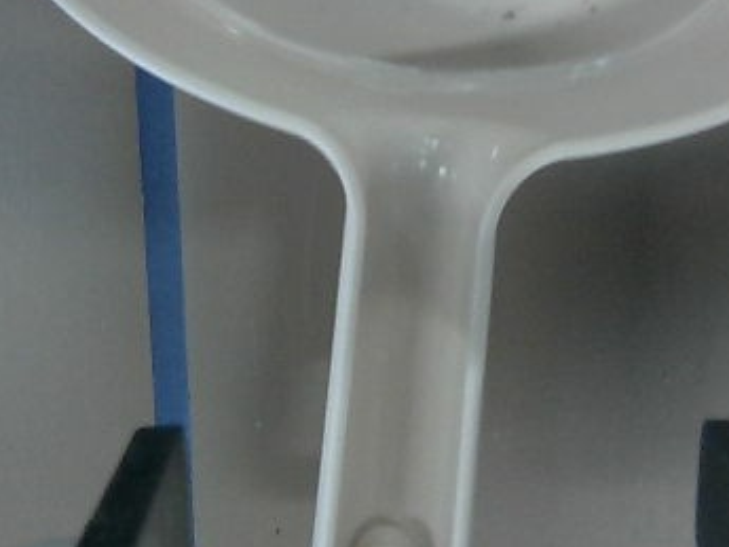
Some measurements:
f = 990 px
The camera is separated from the spot at column 571, row 47 by 251 mm.
The spot at column 681, row 526 is at a depth of 295 mm.
The straight-line distance between the spot at column 349, row 47 and the spot at column 571, row 47 is 57 mm.
The spot at column 375, row 231 has a depth from the camera of 202 mm.
Of the spot at column 713, row 98 and the spot at column 349, row 47, the more distant from the viewpoint is the spot at column 349, row 47.
